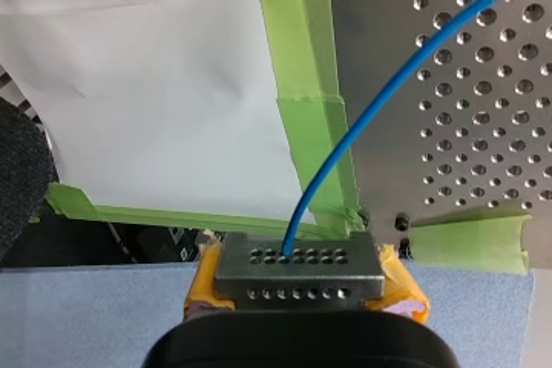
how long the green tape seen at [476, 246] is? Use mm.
74
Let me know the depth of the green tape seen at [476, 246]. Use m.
0.32
